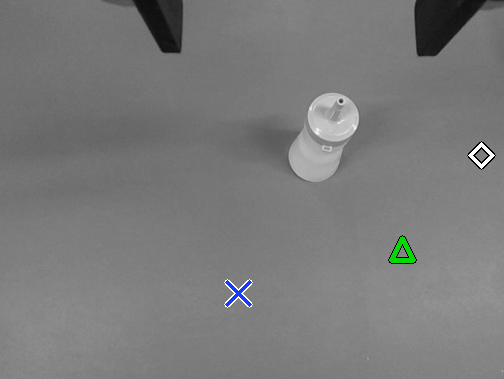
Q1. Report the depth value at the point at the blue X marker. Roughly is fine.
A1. 21 in

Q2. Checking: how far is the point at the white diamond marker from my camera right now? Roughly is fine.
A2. 22 in

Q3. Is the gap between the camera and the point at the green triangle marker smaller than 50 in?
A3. Yep

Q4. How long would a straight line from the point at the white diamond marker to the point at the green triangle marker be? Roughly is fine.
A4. 7 in

